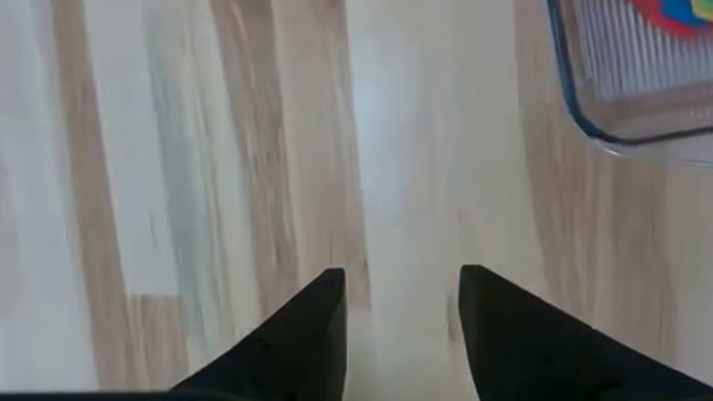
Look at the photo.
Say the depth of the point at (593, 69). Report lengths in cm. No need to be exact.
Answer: 25
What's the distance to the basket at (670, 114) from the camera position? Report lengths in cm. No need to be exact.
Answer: 25
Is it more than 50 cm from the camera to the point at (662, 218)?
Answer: no
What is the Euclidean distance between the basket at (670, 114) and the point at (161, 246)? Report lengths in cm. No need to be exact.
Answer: 30
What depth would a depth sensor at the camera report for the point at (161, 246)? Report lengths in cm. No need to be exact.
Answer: 34
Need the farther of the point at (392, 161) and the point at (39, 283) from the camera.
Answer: point at (39, 283)
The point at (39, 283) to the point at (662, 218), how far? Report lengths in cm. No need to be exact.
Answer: 41
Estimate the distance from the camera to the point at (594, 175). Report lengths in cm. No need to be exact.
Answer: 26
